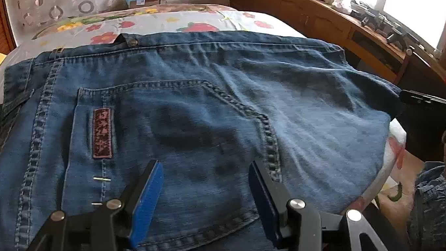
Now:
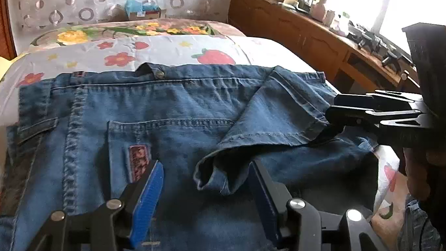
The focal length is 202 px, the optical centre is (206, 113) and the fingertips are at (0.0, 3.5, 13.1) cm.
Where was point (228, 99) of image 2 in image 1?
[206, 63]
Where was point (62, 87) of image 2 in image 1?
[41, 63]
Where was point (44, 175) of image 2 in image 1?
[15, 139]
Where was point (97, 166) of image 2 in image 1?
[64, 130]
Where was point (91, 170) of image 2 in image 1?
[57, 134]
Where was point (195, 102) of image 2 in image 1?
[168, 67]
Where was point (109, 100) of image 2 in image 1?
[83, 70]
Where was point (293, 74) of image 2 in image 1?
[285, 38]
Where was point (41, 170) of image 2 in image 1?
[14, 135]
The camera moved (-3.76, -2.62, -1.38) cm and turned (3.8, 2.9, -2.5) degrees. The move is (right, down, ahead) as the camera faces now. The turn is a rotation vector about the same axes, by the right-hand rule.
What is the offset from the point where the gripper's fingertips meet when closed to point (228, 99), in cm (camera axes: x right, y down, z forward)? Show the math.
Match in image 1: (206, 63)
Lens distortion: small
With the camera's turn undone = (206, 63) rotated by (-3.8, -2.9, 2.5) degrees = (198, 77)
Disparity in x = 198 - 228 = -30 px
Pixels from centre = 198 - 206 = -8 px
Depth = (focal length * move right - pixels from centre * move ahead) / disparity = (202 * (-3.76) - (-8) * (-1.38)) / (-30) = (-759.52 - 11.04) / (-30) = -770.56 / (-30) = 25.7 cm
Right of the camera = (x - centre x) * depth / focal length = (228 - 206) * 25.7 / 202 = 2.8 cm
Down from the camera = (y - centre y) * depth / focal length = (99 - 113) * 25.7 / 202 = -1.8 cm
From the fingertips = (right, down, depth) - fingertips = (2.8, -1.8, 25.7) - (0.0, 3.5, 13.1) = (2.8, -5.3, 12.6) cm
Between the fingers? no
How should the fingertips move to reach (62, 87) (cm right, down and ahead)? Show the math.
Match in image 1: (41, 63)
Lens distortion: too large to triangulate
Depth ~ 17.4 cm
Right of the camera ~ -15.4 cm
Down from the camera ~ -2.8 cm
From the fingertips = (right, down, depth) - fingertips = (-15.4, -2.8, 17.4) - (0.0, 3.5, 13.1) = (-15.4, -6.3, 4.3) cm
Between the fingers? no
